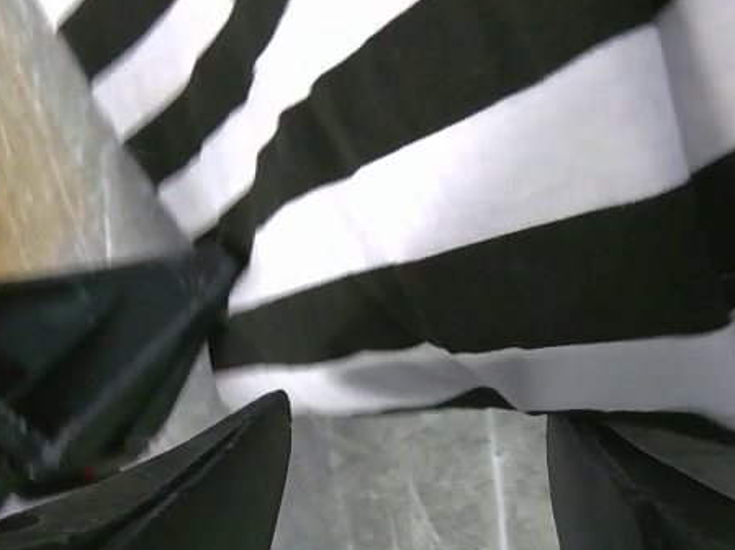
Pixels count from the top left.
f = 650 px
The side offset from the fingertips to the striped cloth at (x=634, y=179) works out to 34 mm right.
